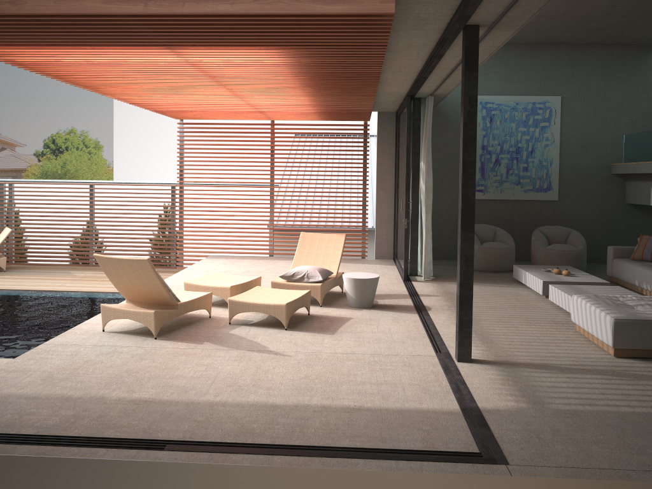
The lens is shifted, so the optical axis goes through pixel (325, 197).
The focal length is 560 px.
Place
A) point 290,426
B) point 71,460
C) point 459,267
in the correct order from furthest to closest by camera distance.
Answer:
point 459,267 → point 290,426 → point 71,460

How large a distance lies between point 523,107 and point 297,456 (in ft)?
30.9

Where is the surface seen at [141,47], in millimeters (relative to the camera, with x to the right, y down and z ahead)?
(-1680, -1366, 5128)

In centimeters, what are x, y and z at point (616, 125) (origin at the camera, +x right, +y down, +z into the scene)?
(570, -140, 1104)

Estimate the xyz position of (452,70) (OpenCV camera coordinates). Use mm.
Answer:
(1533, -1540, 6826)

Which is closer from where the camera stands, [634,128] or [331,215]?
[634,128]

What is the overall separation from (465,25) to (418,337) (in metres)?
3.09

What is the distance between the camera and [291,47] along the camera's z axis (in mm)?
4970

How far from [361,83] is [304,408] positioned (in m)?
4.08

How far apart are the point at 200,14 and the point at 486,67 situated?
832 centimetres

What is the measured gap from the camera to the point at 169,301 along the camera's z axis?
5.85 metres

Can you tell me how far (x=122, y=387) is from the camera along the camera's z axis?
4316mm

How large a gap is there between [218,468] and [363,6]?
10.7ft

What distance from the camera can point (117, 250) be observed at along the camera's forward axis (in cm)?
1173

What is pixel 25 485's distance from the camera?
128 cm

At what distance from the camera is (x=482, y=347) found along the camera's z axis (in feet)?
17.8

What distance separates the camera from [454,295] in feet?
25.8

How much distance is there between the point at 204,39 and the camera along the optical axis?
4.76m

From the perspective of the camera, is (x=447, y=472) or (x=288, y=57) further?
(x=288, y=57)

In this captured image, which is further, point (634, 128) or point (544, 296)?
point (634, 128)

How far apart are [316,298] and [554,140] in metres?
6.57

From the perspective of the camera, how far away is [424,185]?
9.06m

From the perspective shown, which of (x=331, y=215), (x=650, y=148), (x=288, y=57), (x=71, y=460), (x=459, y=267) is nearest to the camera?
(x=71, y=460)
